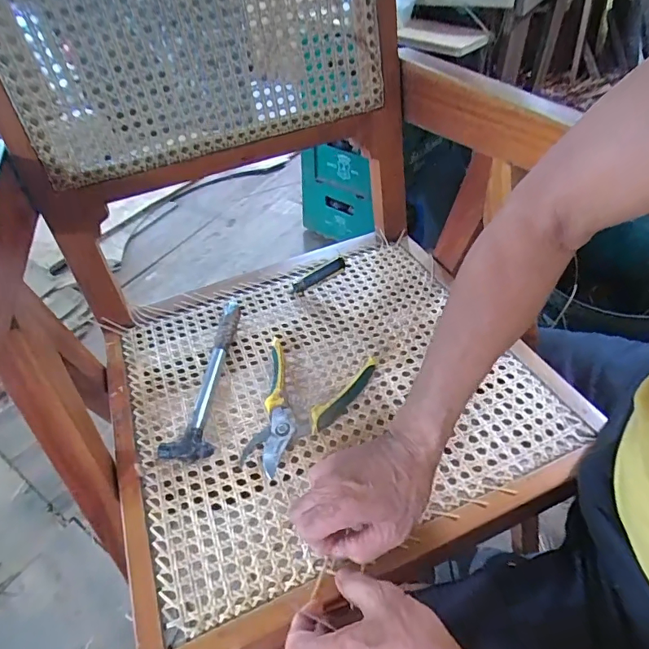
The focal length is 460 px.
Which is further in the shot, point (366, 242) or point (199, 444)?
point (366, 242)

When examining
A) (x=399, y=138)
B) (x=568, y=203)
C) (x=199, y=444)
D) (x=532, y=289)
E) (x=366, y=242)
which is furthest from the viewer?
(x=366, y=242)

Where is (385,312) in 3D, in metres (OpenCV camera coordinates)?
(0.085, -0.017, 0.644)

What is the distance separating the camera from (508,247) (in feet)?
1.25

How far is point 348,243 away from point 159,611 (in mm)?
557

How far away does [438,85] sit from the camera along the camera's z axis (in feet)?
1.98

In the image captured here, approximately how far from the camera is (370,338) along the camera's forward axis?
613 mm

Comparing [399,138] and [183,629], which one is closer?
[183,629]

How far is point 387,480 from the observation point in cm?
39.0

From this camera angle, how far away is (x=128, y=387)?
1.925 feet

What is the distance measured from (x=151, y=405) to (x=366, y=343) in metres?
0.28

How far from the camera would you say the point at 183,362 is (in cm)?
61.0

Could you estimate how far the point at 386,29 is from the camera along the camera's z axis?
58.3 cm

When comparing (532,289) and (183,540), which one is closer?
(532,289)

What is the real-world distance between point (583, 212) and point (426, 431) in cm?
21.0

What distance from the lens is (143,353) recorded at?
0.62m

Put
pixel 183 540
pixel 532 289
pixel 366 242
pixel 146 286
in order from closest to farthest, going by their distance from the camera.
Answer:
pixel 532 289, pixel 183 540, pixel 366 242, pixel 146 286

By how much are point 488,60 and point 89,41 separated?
0.92 metres

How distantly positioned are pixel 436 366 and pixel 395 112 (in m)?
0.42

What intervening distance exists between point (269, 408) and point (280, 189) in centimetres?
135.7

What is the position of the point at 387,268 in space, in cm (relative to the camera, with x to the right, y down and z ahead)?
(9.7, -8.7, 71.3)

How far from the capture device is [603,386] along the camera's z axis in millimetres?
539

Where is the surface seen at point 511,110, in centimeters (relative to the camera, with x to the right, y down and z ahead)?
(20.0, -22.9, 49.1)
